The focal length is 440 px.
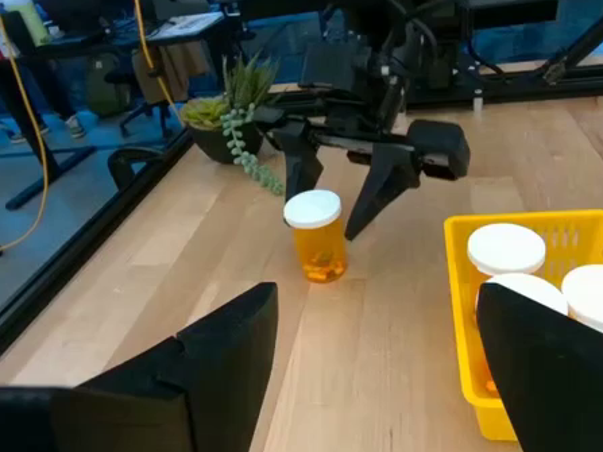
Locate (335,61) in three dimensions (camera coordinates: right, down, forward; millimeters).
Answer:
(26, -123, 327)

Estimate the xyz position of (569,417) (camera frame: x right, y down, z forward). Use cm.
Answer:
(4.3, 3.1, 6.7)

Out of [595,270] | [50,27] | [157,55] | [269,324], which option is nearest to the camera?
[269,324]

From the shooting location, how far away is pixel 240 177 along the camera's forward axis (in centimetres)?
56.0

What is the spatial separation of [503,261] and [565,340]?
0.20m

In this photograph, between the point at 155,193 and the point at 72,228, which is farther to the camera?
the point at 72,228

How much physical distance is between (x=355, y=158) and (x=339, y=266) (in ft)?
0.33

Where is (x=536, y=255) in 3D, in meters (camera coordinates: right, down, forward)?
(0.144, 0.018, 0.257)

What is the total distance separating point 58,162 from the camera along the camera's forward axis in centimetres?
310.8

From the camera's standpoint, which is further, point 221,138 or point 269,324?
point 221,138

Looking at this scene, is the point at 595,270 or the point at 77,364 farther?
the point at 77,364

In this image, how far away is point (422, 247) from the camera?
1.258 feet

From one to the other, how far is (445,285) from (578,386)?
28.7 centimetres

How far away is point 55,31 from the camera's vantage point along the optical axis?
87.28 inches

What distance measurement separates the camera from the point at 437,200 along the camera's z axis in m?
0.44

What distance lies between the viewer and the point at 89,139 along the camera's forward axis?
3414 millimetres

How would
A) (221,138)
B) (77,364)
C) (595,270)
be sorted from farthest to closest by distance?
(221,138) > (77,364) > (595,270)

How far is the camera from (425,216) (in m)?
0.42

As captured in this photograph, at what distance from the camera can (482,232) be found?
28.4 cm

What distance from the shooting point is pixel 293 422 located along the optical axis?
27.1 centimetres

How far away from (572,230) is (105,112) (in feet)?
12.46

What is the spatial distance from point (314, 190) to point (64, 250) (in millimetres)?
275

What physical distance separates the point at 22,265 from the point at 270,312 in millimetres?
2439
